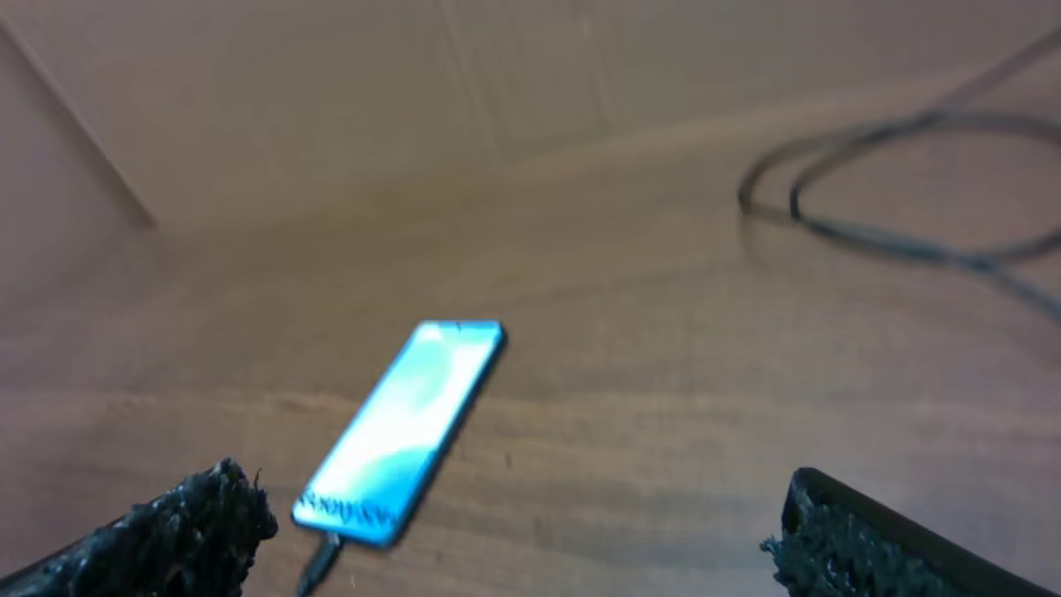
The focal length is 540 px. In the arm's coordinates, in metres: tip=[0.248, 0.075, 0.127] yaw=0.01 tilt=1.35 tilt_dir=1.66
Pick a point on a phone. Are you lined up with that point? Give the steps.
Phone: pixel (367, 486)
Spot straight below the gripper: below the image
Error right in the image ≈ -0.139 m
Error up in the image ≈ 0.112 m
Image right, in the arm's axes = (cos(yaw), sin(yaw)) = (cos(0.01), sin(0.01)) = (1.000, 0.010)
Image up, in the arm's axes = (-sin(yaw), cos(yaw)) = (-0.010, 1.000)
Move = error right × image right + error up × image up = -0.139 × (1.000, 0.010) + 0.112 × (-0.010, 1.000) = (-0.140, 0.111) m
Target = tip + move = (0.248, 0.075) + (-0.140, 0.111) = (0.108, 0.186) m
Distance to move = √((-0.140)² + 0.111²) = 0.179 m
Lined up (within 0.02 m)? 0.179 ≥ 0.02, so no
